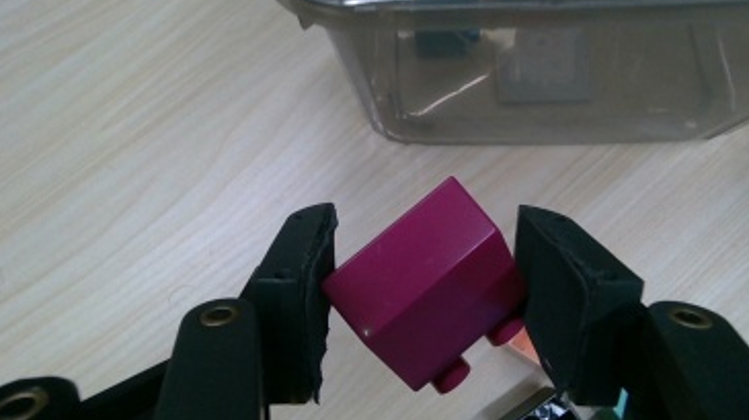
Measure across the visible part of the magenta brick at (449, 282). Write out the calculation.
Actual size ≈ 3.5 cm
Edges: (369, 350), (503, 238)
Apparent size = √((503 − 369)² + (350 − 238)²) = 175 px
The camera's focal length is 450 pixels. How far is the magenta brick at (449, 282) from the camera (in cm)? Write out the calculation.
Distance = focal length × actual size ÷ apparent size = 450 × 3.5 ÷ 175 = 9.0 cm
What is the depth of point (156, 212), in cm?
24.4
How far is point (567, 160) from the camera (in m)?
0.23
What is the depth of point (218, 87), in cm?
26.2
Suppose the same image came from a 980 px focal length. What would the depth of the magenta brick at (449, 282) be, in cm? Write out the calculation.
Distance = focal length × actual size ÷ apparent size = 980 × 3.5 ÷ 175 = 19.6 cm
